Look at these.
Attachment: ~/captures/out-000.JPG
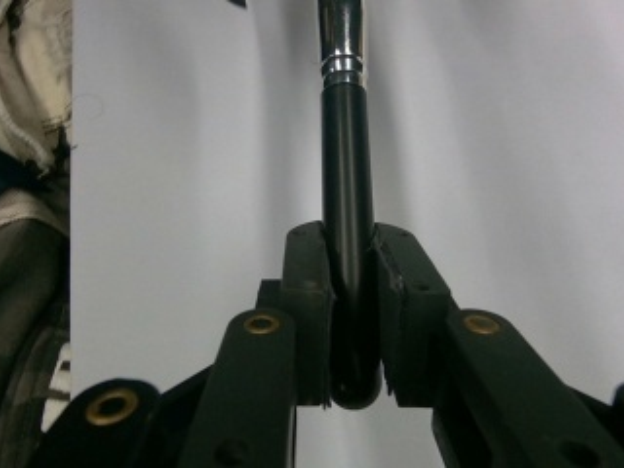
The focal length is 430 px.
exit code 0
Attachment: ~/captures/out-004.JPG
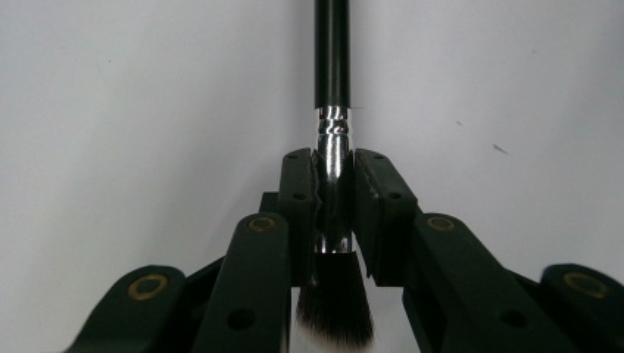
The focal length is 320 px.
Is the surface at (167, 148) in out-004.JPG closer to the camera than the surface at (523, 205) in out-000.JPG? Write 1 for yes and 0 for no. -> 1
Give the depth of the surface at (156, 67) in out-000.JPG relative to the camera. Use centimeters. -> 16.9 cm
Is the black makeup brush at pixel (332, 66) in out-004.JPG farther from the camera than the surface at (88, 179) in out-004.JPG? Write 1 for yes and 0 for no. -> 0
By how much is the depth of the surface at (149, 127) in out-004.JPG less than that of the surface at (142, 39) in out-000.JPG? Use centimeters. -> 5.1 cm
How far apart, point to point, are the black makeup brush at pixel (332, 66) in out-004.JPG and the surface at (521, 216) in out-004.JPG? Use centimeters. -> 9.5 cm
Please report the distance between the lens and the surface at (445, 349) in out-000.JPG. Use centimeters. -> 6.9 cm
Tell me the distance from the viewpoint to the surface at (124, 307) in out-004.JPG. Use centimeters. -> 5.3 cm
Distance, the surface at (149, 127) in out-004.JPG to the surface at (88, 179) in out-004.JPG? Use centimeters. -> 3.0 cm
